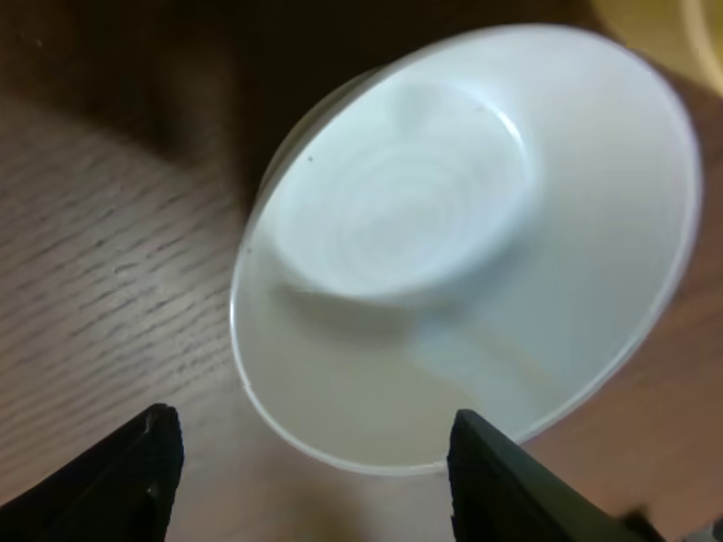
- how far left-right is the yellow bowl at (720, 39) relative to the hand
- Right by 12.4 cm
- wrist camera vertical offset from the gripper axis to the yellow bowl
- Up by 7.3 cm
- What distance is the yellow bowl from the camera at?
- 14.6 cm
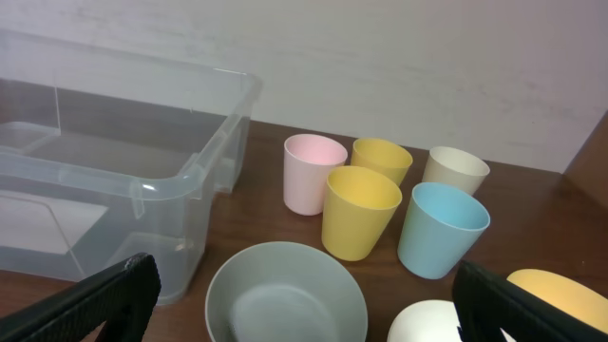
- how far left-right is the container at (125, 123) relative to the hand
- Left by 25.4 cm
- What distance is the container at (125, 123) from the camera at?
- 44.0 cm
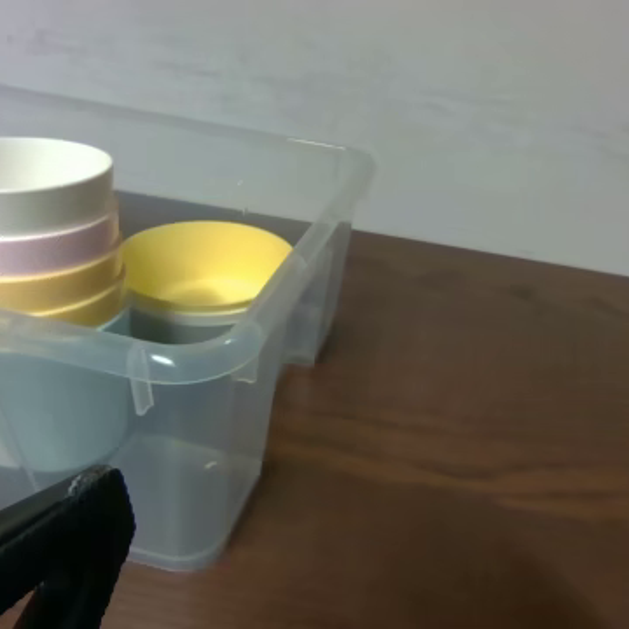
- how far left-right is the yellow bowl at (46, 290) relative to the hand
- Left by 13.4 cm
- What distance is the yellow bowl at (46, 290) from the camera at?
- 21.7 cm
